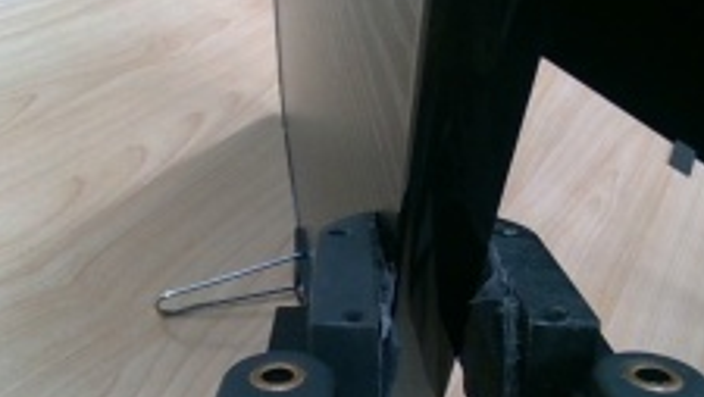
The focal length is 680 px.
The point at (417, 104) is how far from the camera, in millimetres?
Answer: I'd estimate 80 millimetres.
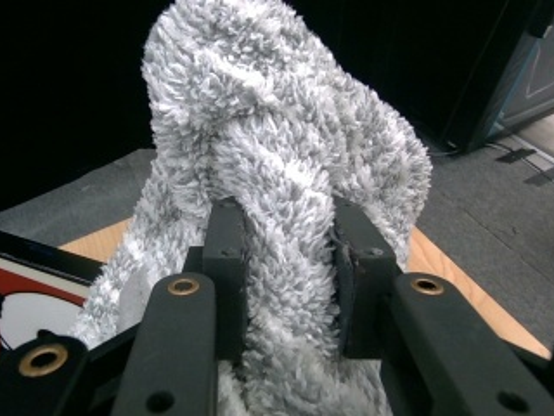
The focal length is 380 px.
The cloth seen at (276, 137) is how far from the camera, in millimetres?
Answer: I'd estimate 93 millimetres.
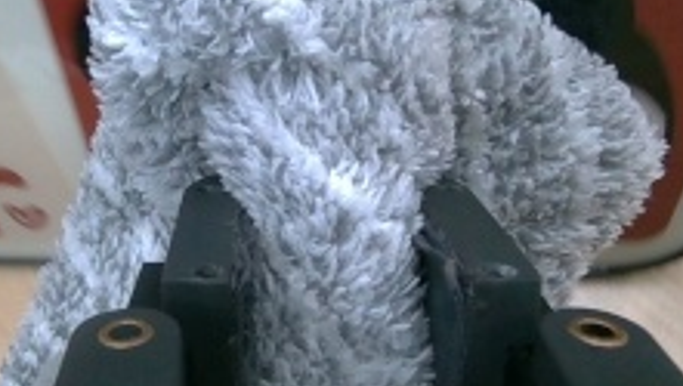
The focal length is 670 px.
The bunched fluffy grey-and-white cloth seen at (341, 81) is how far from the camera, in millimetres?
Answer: I'd estimate 87 millimetres.
